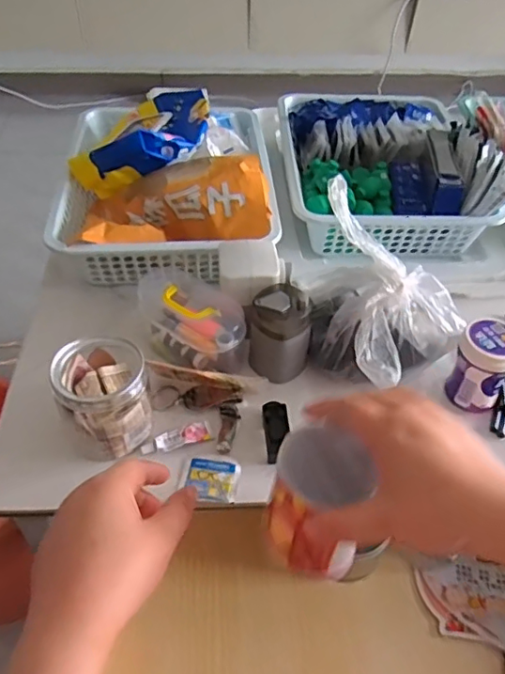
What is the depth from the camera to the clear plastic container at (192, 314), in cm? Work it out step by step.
Opposite edges: (141, 313), (244, 313)
True size across the line of sight ≈ 10.4 cm
Size in pixels = 244 − 141 = 103 px
Focal length ≈ 570 px
Depth = focal length × true size ÷ size in pixels = 570 × 10.4 ÷ 103 = 57.6 cm
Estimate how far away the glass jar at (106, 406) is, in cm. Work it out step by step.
Opposite edges: (102, 338), (102, 460)
True size across the line of sight ≈ 10.6 cm
Size in pixels = 460 − 338 = 122 px
Depth = focal length × true size ÷ size in pixels = 570 × 10.6 ÷ 122 = 49.5 cm
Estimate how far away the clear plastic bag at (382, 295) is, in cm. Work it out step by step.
Opposite edges: (328, 182), (464, 330)
True size across the line of sight ≈ 19.2 cm
Size in pixels = √((464 − 328)² + (330 − 182)²) = 201 px
Depth = focal length × true size ÷ size in pixels = 570 × 19.2 ÷ 201 = 54.4 cm
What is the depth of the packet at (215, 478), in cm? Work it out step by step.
Opposite edges: (184, 478), (239, 478)
True size across the line of sight ≈ 4.6 cm
Size in pixels = 239 − 184 = 55 px
Depth = focal length × true size ÷ size in pixels = 570 × 4.6 ÷ 55 = 47.7 cm
